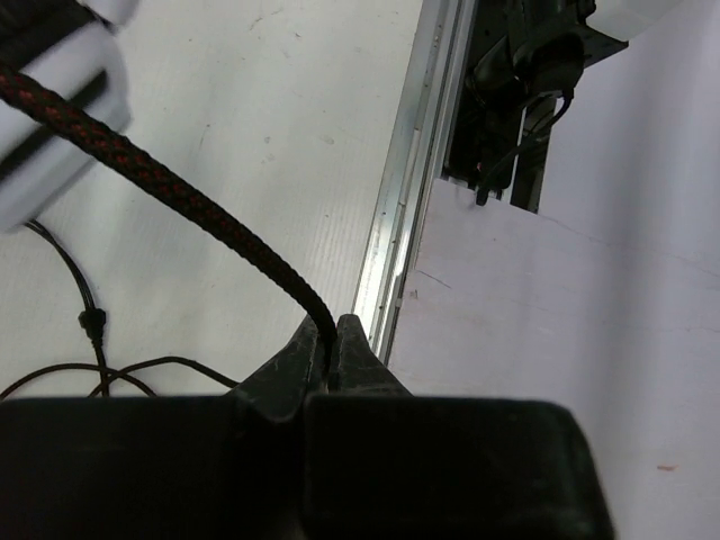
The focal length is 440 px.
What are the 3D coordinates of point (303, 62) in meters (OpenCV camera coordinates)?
(-0.043, -0.187, 0.387)

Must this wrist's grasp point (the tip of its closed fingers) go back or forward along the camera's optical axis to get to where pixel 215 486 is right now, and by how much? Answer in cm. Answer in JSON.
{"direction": "back", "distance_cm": 11.4}

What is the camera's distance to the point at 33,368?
0.314m

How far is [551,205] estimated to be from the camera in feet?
1.501

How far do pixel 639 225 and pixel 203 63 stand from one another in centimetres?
47.8

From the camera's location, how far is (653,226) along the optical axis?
1.624 ft

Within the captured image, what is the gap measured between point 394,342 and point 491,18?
33.6cm

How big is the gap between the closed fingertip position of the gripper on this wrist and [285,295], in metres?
0.225

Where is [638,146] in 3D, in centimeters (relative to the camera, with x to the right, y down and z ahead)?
(32.6, -14.5, 49.6)

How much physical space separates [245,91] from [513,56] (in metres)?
0.219

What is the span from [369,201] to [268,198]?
9.0 centimetres

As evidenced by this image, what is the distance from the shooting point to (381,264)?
1.308 ft

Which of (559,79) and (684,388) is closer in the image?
(559,79)

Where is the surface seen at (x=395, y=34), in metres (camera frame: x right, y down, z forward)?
(0.041, -0.227, 0.415)

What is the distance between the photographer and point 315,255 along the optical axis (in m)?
0.379

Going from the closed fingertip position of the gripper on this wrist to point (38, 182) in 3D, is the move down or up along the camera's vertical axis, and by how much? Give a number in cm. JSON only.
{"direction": "up", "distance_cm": 4.6}

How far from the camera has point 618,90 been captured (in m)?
0.492

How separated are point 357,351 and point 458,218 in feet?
1.103

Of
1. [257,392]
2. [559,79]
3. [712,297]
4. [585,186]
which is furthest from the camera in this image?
[712,297]

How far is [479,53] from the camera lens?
432 millimetres

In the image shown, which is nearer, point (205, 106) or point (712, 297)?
point (205, 106)

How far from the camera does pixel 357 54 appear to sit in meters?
0.402

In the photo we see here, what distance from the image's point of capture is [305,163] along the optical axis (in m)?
0.382

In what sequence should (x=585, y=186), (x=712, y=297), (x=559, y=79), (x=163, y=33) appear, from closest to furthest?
(x=559, y=79)
(x=163, y=33)
(x=585, y=186)
(x=712, y=297)

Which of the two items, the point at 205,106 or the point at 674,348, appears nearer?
the point at 205,106

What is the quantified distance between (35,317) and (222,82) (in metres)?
0.232

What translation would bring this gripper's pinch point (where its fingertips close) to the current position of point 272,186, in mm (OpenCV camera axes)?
(-61, -91, 223)
